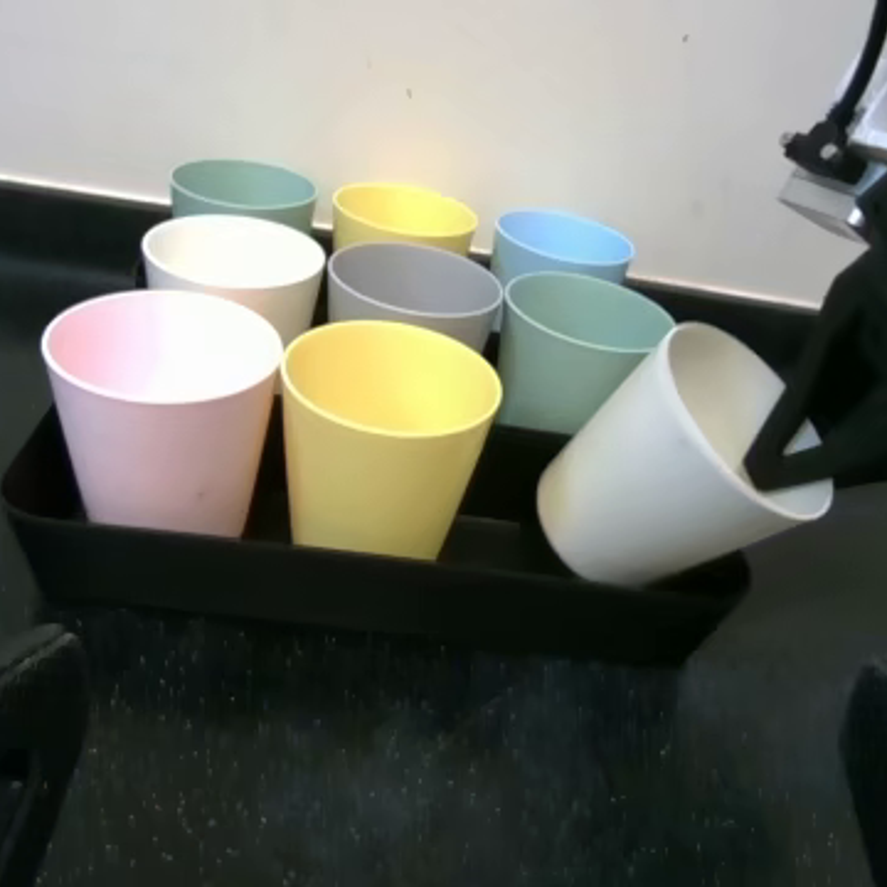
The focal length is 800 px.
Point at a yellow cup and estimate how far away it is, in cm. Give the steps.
Position in the image: (388, 385)
Edge pixels: (371, 550), (398, 322)
Size in the image = √((398 - 371)² + (550 - 322)²) = 230 px
Actual size ≈ 8.5 cm
Distance from the camera = focal length × actual size / size in the image = 800 × 8.5 / 230 = 29.6 cm
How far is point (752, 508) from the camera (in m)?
0.246
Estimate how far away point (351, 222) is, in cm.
39.6
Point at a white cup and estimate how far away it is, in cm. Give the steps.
Position in the image: (651, 503)
Edge pixels: (626, 381), (713, 559)
Size in the image = √((713 - 626)² + (559 - 381)²) = 198 px
Actual size ≈ 6.6 cm
Distance from the camera = focal length × actual size / size in the image = 800 × 6.6 / 198 = 26.7 cm
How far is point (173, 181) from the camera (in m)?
0.403
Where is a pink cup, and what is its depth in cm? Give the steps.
Position in the image: (163, 358)
Edge pixels: (142, 525), (168, 292)
Size in the image = √((168 - 142)² + (525 - 292)²) = 234 px
Actual size ≈ 8.4 cm
Distance from the camera = focal length × actual size / size in the image = 800 × 8.4 / 234 = 28.7 cm
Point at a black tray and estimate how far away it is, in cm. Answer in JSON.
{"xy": [498, 599], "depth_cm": 27.6}
